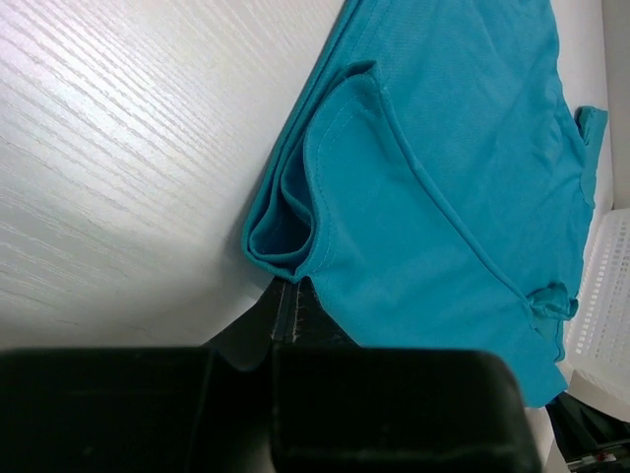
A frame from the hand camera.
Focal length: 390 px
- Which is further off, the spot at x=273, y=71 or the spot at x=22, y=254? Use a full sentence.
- Between the spot at x=273, y=71 and the spot at x=22, y=254, the more distant from the lens is the spot at x=273, y=71.
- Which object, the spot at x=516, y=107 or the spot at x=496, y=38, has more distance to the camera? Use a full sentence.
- Of the spot at x=516, y=107 and the spot at x=496, y=38, the one sitting further away is the spot at x=516, y=107.
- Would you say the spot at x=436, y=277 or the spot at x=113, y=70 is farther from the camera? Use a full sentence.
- Of the spot at x=436, y=277 and the spot at x=113, y=70, the camera is farther from the spot at x=436, y=277.
